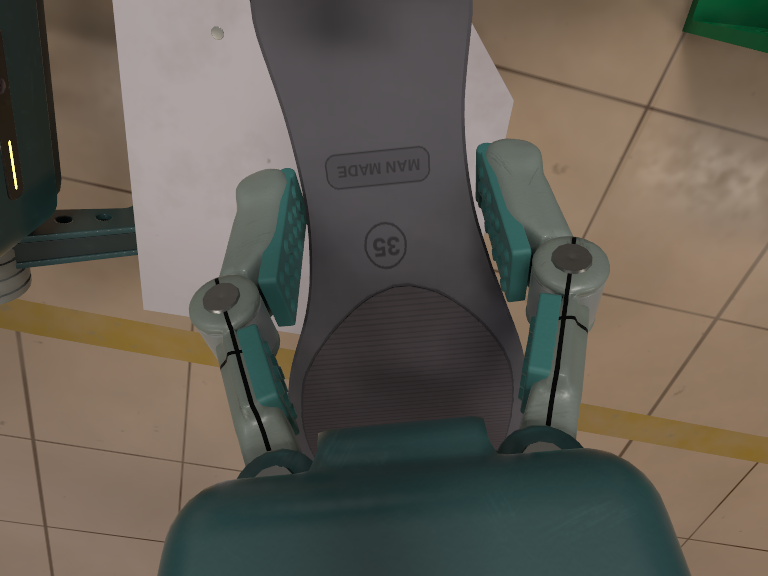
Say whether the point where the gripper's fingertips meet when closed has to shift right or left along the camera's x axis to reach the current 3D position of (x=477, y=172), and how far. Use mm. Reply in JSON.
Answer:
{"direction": "right", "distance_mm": 20}

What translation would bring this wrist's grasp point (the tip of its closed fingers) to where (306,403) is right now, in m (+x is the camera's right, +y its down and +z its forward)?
(-0.021, 0.047, 0.016)

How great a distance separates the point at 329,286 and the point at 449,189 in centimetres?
3.5

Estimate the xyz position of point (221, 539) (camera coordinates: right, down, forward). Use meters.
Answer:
(-0.017, 0.027, 0.057)

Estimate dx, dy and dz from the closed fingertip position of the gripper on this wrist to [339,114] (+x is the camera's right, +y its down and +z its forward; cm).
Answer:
(-1.1, -1.9, -0.4)

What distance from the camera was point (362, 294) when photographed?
0.402 feet

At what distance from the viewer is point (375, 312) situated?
0.123 metres

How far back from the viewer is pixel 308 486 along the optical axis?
0.199ft

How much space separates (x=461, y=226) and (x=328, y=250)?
3.0cm

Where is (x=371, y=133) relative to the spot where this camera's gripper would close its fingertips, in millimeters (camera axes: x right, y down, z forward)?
(-4, -16, -3)

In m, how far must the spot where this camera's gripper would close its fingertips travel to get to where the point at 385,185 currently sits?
0.005

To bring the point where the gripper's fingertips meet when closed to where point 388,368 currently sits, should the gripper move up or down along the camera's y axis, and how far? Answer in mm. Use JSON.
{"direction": "down", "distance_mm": 37}

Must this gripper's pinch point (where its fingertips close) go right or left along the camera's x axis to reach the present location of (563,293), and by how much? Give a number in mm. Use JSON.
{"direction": "right", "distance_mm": 29}

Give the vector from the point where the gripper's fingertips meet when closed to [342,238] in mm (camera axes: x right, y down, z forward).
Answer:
(-11, 7, 1)

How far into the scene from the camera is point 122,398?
1142 millimetres

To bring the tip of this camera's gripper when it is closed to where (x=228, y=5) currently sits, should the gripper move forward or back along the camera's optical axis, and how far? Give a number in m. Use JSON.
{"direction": "forward", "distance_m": 0.207}

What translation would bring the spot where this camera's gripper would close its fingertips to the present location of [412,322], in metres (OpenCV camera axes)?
(0.005, 0.026, 0.005)

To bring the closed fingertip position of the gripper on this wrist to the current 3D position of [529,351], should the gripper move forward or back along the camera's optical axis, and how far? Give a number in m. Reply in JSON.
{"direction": "back", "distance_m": 0.031}

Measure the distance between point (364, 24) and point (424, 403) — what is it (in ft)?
0.288

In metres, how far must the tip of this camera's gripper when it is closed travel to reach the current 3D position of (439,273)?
0.019
